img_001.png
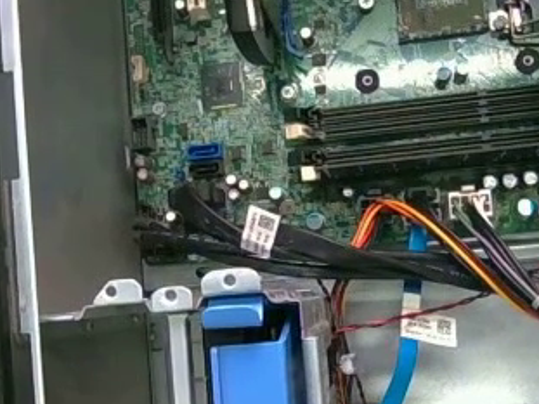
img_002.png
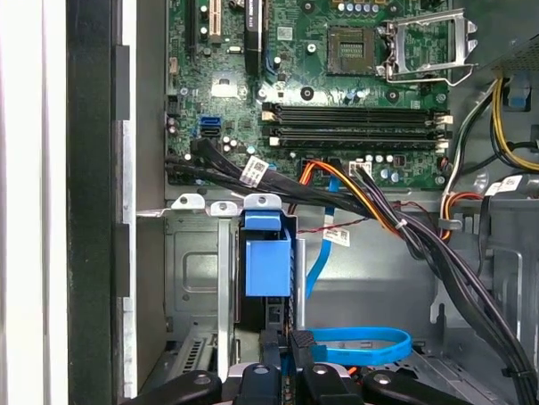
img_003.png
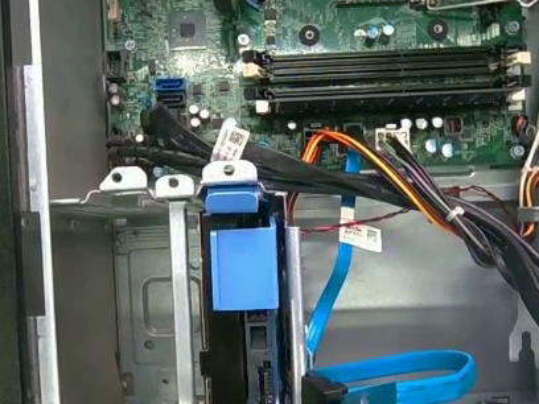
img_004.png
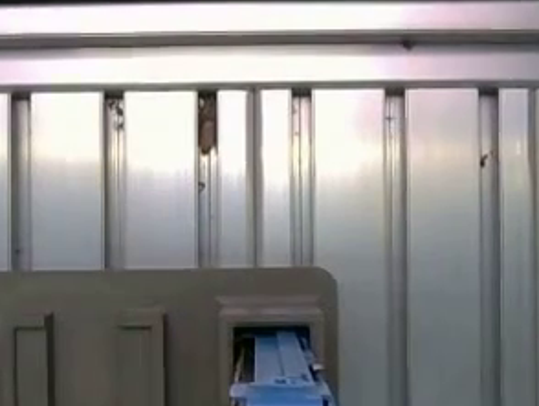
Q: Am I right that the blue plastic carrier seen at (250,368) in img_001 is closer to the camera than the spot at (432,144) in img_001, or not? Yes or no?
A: Yes
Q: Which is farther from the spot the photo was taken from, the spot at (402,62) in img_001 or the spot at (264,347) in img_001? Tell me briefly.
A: The spot at (402,62) in img_001 is farther.
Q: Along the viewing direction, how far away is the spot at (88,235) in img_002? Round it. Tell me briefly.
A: Roughly 6 inches.
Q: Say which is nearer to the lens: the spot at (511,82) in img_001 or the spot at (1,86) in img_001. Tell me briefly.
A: It looks like the spot at (1,86) in img_001 is nearer.
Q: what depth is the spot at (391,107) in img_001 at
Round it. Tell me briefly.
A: 13 inches, roughly.
